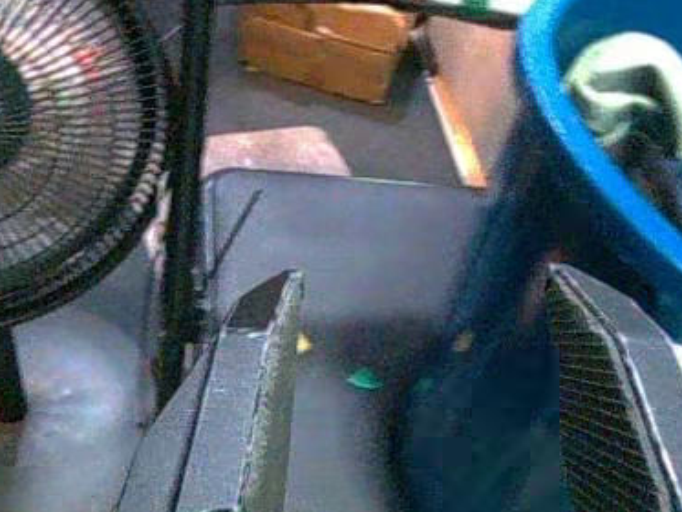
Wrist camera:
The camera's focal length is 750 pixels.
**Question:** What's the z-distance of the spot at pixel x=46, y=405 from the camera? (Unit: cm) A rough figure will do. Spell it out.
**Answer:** eighty-eight centimetres

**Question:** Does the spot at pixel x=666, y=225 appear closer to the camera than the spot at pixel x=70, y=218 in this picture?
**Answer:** yes

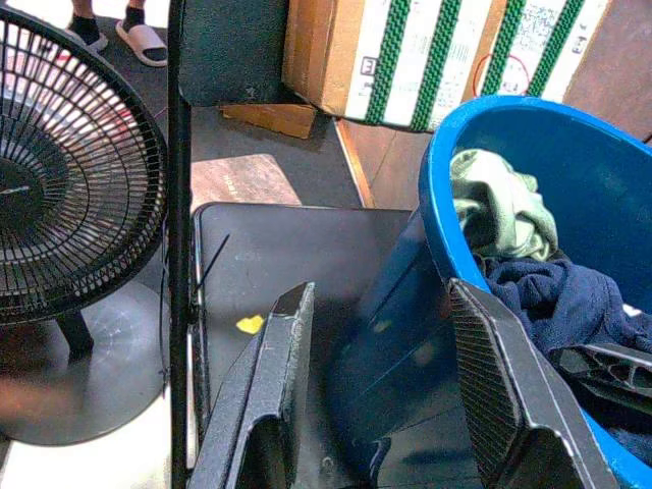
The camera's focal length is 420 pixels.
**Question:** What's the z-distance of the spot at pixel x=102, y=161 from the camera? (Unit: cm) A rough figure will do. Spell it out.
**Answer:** forty-five centimetres

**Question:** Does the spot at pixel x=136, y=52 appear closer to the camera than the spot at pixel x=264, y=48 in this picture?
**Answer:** no

